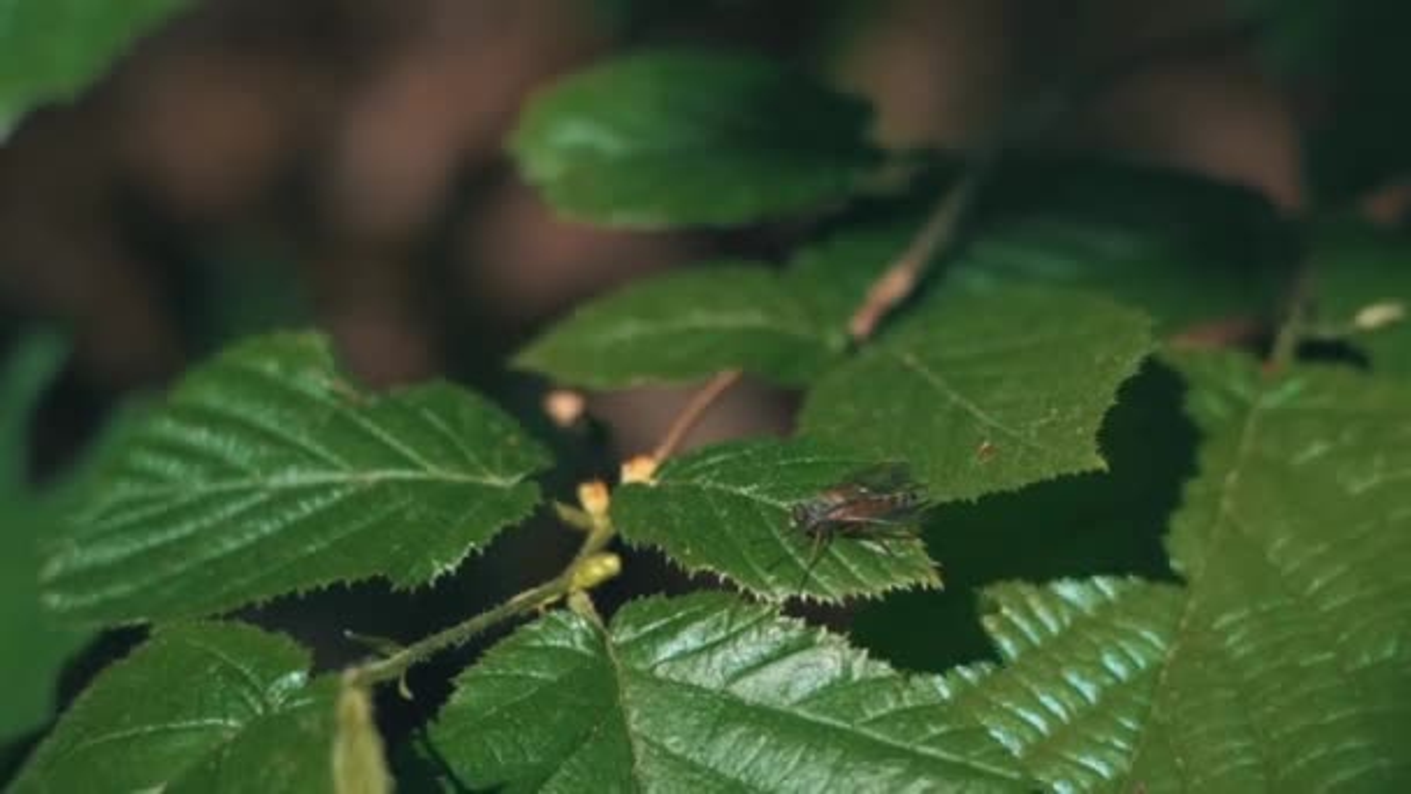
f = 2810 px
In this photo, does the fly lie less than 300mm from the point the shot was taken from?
Yes
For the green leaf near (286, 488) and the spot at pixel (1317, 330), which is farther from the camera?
spot at pixel (1317, 330)
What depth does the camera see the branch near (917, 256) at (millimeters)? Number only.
327
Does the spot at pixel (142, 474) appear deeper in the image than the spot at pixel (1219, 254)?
No
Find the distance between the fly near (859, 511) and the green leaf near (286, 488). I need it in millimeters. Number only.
59
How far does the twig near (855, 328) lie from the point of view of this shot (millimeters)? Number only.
306
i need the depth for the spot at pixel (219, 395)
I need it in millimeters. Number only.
284
